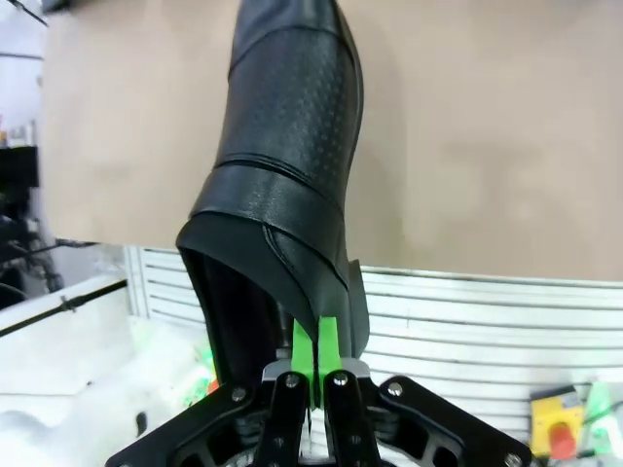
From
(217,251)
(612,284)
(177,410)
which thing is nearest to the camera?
(217,251)

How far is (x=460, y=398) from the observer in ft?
1.479

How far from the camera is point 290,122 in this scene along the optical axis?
138 mm

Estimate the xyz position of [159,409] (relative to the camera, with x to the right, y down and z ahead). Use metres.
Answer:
(-0.248, 0.270, 0.488)

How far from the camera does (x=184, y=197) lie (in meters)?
0.373

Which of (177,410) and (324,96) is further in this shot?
(177,410)

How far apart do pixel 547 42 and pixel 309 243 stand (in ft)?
0.899

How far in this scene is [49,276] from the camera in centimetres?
213.2

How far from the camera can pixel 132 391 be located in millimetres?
469

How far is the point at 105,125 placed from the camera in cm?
39.9

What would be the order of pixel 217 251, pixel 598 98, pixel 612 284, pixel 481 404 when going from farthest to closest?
pixel 481 404, pixel 612 284, pixel 598 98, pixel 217 251

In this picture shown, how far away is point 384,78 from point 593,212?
21.6 centimetres

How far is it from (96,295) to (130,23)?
26.33 inches

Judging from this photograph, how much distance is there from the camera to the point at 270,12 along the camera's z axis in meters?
0.151

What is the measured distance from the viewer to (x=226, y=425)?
0.095 metres

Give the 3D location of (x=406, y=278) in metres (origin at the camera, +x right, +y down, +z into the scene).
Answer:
(0.119, 0.048, 0.445)

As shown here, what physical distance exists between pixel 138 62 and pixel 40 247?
2.521 metres

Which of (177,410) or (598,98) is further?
(177,410)

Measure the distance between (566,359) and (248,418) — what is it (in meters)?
0.477

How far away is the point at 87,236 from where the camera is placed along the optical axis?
0.457 meters

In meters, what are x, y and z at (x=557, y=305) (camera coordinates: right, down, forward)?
(0.315, 0.084, 0.377)

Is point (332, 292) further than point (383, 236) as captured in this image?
No

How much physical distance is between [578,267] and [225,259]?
29.0 centimetres
